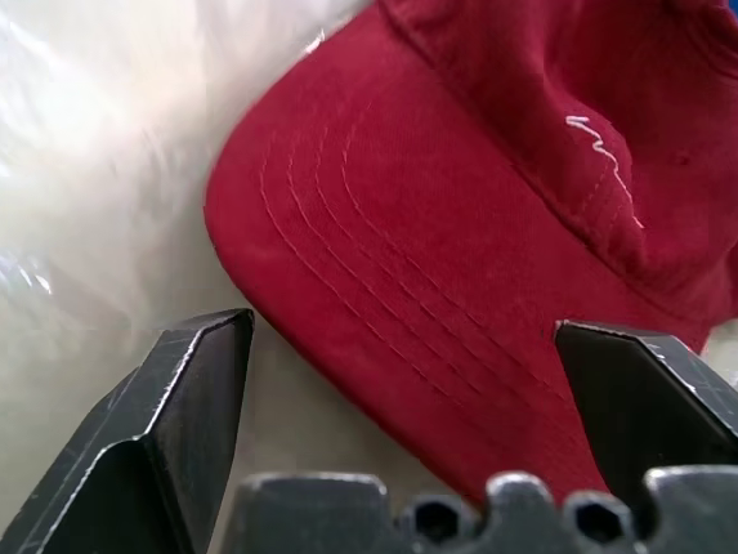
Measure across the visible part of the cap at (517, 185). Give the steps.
Real size ≈ 13.6 cm
Endpoints: (339, 32), (701, 344)
Apparent size = √((701 - 339)² + (344 - 32)²) = 478 px
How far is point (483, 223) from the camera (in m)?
0.124
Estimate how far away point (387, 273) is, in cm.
10.9
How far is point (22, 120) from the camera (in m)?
0.099
